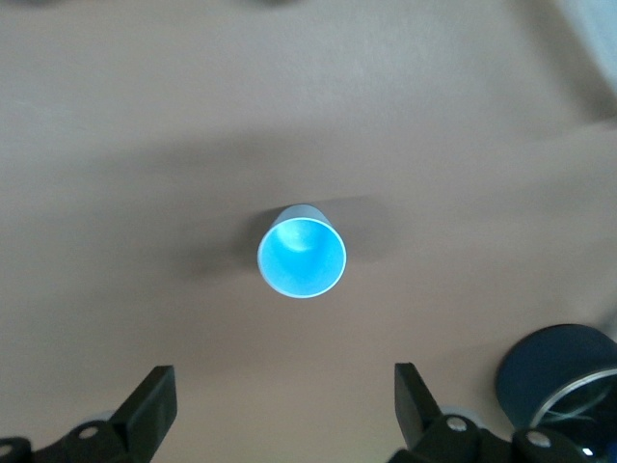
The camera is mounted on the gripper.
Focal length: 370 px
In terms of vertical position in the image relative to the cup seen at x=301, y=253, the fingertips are further down.
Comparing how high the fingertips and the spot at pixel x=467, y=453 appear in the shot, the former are higher.
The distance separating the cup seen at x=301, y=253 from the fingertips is 24 centimeters.
